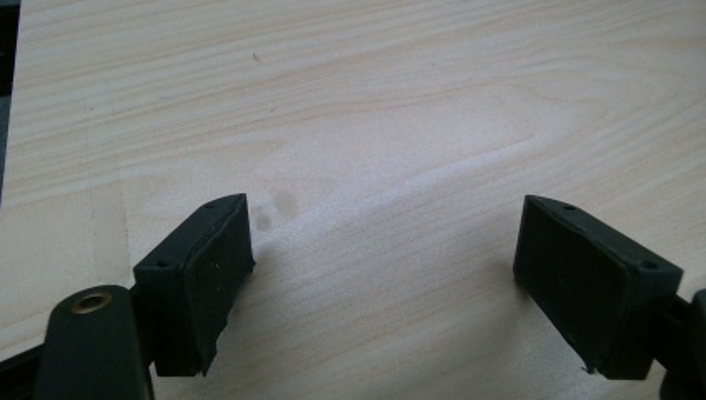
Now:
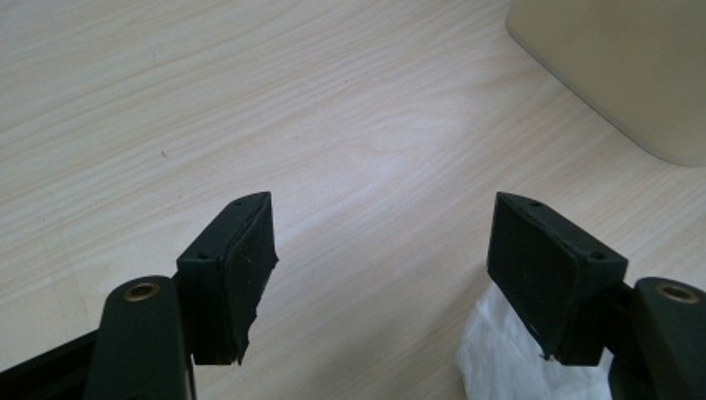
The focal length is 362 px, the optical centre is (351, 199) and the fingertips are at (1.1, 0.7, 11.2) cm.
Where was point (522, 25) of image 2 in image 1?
out of view
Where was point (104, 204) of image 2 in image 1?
[171, 102]
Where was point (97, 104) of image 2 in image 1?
out of view
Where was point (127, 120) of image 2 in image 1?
[214, 15]
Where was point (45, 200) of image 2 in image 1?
[98, 88]
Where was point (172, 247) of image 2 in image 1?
[254, 170]
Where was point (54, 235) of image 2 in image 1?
[101, 130]
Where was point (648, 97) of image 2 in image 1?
out of view
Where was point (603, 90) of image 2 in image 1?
out of view
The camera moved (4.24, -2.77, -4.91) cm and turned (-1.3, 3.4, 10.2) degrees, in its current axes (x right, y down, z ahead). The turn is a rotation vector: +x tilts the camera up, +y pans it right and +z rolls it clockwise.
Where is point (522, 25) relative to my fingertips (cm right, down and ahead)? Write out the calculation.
Same point in image 1: out of view, so can't triangulate
Depth ~ 20.7 cm
Right of the camera = (x - centre x) * depth / focal length = (522 - 351) * 20.7 / 362 = 9.8 cm
Down from the camera = (y - centre y) * depth / focal length = (25 - 199) * 20.7 / 362 = -9.9 cm
From the fingertips = (right, down, depth) - fingertips = (9.8, -9.9, 20.7) - (1.1, 0.7, 11.2) = (8.7, -10.6, 9.5) cm
Between the fingers? no
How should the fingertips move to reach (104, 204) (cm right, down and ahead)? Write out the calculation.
Same point in image 1: (171, 102)
Lens distortion: small
Without the rotation = (171, 102) rotated by (1.3, -3.4, -10.2) degrees = (126, 127)
Parallax in y = 127 - 204 = -77 px
Pixels from centre = 127 - 199 = -72 px
Depth = (focal length * move down - pixels from centre * move ahead) / parallax = (362 * (-2.77) - (-72) * (-4.91)) / (-77) = (-1002.74 - 353.52) / (-77) = -1356.26 / (-77) = 17.6 cm
Right of the camera ~ -12.2 cm
Down from the camera ~ 0.2 cm
From the fingertips = (right, down, depth) - fingertips = (-12.2, 0.2, 17.6) - (1.1, 0.7, 11.2) = (-13.3, -0.5, 6.4) cm
Between the fingers? no
